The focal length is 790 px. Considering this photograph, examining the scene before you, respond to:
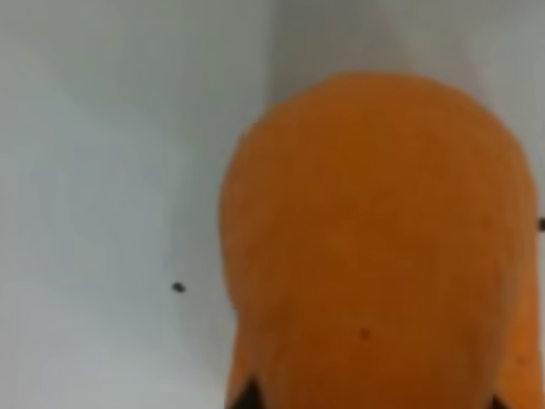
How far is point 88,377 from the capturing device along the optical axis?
179 mm

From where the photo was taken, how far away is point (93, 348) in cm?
17.6

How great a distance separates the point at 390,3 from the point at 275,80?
0.026 meters

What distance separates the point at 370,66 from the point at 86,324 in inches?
3.25

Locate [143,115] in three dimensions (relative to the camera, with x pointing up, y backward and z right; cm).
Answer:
(1.7, -15.6, -2.5)

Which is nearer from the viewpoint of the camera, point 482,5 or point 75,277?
point 482,5

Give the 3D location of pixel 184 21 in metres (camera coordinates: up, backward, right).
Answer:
(0.034, -0.148, -0.016)

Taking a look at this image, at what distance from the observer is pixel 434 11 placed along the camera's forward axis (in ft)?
0.463

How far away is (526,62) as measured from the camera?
0.143 m

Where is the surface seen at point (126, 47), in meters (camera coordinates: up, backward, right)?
(0.030, -0.151, -0.028)

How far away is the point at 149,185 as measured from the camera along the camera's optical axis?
0.528ft

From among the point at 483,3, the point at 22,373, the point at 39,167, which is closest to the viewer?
the point at 22,373

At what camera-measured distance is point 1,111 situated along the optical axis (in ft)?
0.522

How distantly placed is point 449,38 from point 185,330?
0.082 m

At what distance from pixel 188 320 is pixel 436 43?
78 millimetres

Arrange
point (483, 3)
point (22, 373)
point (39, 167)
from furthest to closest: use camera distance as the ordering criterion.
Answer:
point (39, 167), point (483, 3), point (22, 373)

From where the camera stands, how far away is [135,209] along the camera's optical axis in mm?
163

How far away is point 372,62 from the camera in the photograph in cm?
14.6

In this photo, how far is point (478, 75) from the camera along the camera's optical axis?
5.69 inches

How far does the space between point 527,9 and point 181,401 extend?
0.110 meters

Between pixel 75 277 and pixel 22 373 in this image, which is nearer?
pixel 22 373

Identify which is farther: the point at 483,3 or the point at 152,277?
the point at 152,277

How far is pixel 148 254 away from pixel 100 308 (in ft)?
0.056
